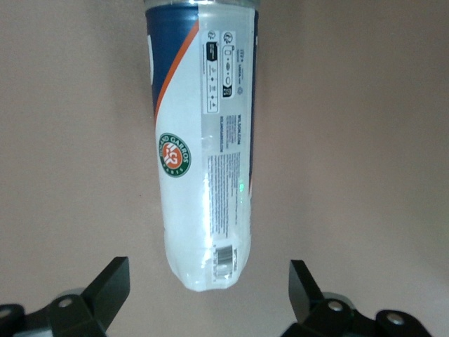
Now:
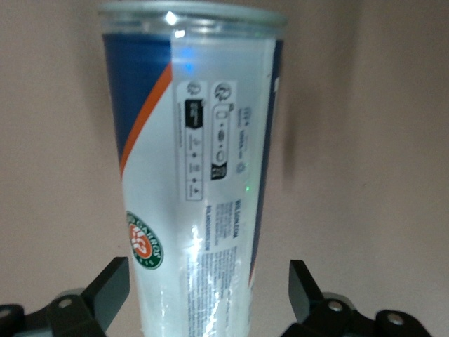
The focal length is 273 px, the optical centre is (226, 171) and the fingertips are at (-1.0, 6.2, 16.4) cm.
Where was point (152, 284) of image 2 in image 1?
[181, 188]
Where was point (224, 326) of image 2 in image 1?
[234, 223]
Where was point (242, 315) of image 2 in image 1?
[246, 219]
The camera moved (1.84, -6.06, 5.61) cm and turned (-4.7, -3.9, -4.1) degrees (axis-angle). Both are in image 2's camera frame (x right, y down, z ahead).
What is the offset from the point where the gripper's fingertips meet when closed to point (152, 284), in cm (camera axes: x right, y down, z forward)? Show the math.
Match in image 1: (181, 188)
Lens distortion: small
Corrected for the turn = (181, 188) rotated by (4.7, 3.9, 4.1) degrees = (200, 163)
Parallax in y = 163 − 284 = -121 px
Pixels from centre = 163 − 171 = -8 px
Depth = (focal length × move down − pixels from centre × move ahead) / parallax = (273 × (-6.06) − (-8) × 5.61) / (-121) = (-1654.38 − (-44.88)) / (-121) = -1609.5 / (-121) = 13.3 cm
Right of the camera = (x − centre x) × depth / focal length = (152 − 226) × 13.3 / 273 = -3.6 cm
Down from the camera = (y − centre y) × depth / focal length = (284 − 171) × 13.3 / 273 = 5.5 cm
Offset = (right, down, depth) − fingertips = (-3.6, 5.5, 13.3) − (-1.0, 6.2, 16.4) = (-2.6, -0.7, -3.1) cm
Between the fingers? maybe
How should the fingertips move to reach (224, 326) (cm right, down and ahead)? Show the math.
Match in image 1: (234, 223)
Lens distortion: small
Corrected for the turn = (234, 223) rotated by (4.7, 3.9, 4.1) degrees = (250, 201)
Parallax in y = 201 − 326 = -125 px
Pixels from centre = 201 − 171 = 30 px
Depth = (focal length × move down − pixels from centre × move ahead) / parallax = (273 × (-6.06) − 30 × 5.61) / (-125) = (-1654.38 − 168.3) / (-125) = -1822.68 / (-125) = 14.6 cm
Right of the camera = (x − centre x) × depth / focal length = (224 − 226) × 14.6 / 273 = -0.1 cm
Down from the camera = (y − centre y) × depth / focal length = (326 − 171) × 14.6 / 273 = 8.3 cm
Offset = (right, down, depth) − fingertips = (-0.1, 8.3, 14.6) − (-1.0, 6.2, 16.4) = (0.9, 2.1, -1.8) cm
Between the fingers? no
